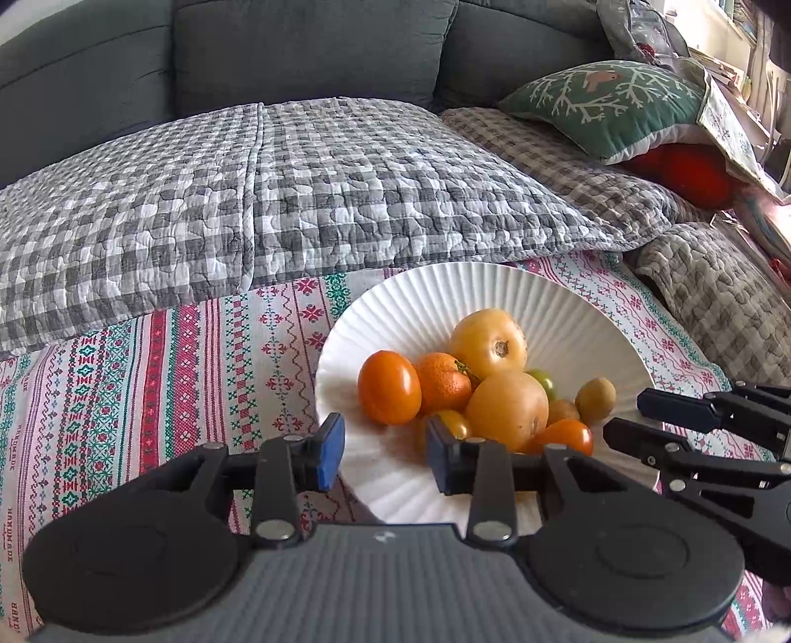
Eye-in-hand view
Q: Pushing the patterned cloth at x=100, y=407 leftward: does that bring it nearer the image centre?
A: No
Q: If x were measured rightward from the left edge, which of the patterned cloth at x=100, y=407 and the image centre would have the higher x, the centre or the object?
A: The centre
